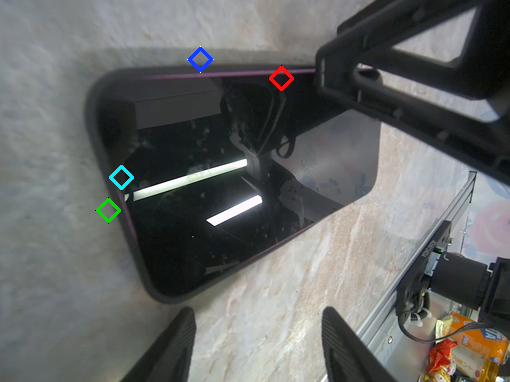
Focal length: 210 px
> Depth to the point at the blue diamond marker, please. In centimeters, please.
~8.0 centimeters.
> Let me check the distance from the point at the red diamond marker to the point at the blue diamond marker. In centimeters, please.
~3.9 centimeters.
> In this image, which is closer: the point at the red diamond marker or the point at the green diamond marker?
The point at the green diamond marker.
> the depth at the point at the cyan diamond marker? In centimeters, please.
~6.8 centimeters.
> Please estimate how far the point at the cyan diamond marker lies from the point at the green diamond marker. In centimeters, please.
~1.2 centimeters.
